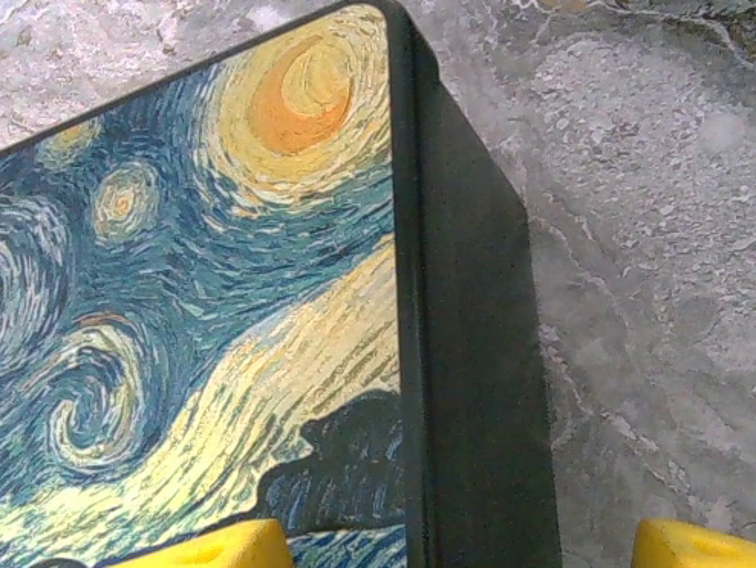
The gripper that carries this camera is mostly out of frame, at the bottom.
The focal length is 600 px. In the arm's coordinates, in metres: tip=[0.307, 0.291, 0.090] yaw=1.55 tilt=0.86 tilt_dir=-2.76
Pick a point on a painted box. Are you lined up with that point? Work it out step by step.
Painted box: pixel (193, 342)
Where the gripper would land if it went straight down: (462, 552)
Offset right in the image ≈ -0.044 m
Offset up in the image ≈ 0.036 m
Image right, in the arm's axes = (cos(yaw), sin(yaw)) = (cos(1.55), sin(1.55)) = (0.021, 1.000)
Image up, in the arm's axes = (-sin(yaw), cos(yaw)) = (-1.000, 0.021)
Move = offset right · image right + offset up · image up = -0.044 · (0.021, 1.000) + 0.036 · (-1.000, 0.021) = (-0.037, -0.043) m
Goal = tip + move = (0.307, 0.291) + (-0.037, -0.043) = (0.270, 0.248) m
Length of the move = √((-0.037)² + (-0.043)²) = 0.057 m
Lined up (within 0.02 m)? 0.057 ≥ 0.02, so no
